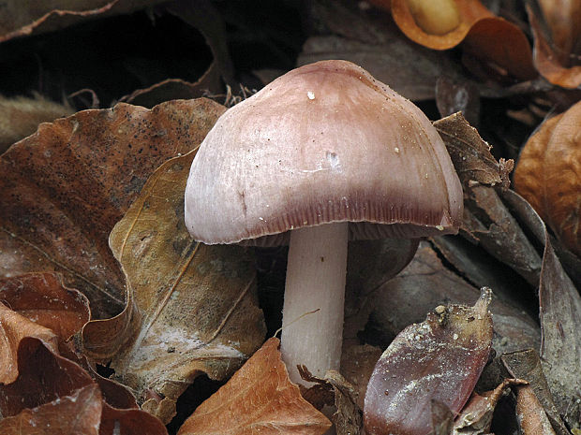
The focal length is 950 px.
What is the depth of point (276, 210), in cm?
12.7
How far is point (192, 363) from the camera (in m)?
0.142
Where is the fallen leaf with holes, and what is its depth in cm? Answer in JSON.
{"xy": [175, 299], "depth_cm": 14.8}
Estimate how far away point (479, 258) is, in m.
0.170
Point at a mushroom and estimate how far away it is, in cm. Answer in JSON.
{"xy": [320, 189], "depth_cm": 12.6}
